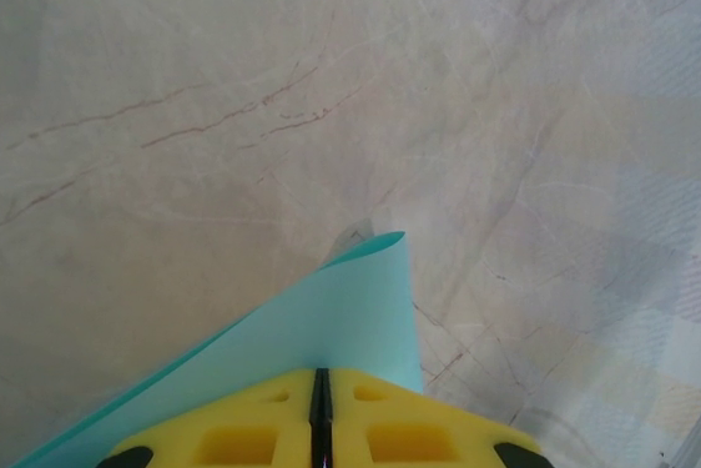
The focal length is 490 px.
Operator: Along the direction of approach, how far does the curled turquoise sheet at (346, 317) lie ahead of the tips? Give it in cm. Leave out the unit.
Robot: 0.5
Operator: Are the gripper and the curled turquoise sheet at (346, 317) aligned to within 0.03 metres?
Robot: yes
